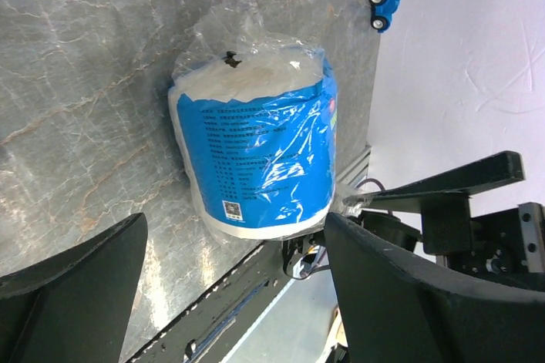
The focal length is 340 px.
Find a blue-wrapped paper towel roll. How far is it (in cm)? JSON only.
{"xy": [253, 110], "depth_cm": 18.4}
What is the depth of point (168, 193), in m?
0.27
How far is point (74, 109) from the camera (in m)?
0.19
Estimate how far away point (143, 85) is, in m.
0.22
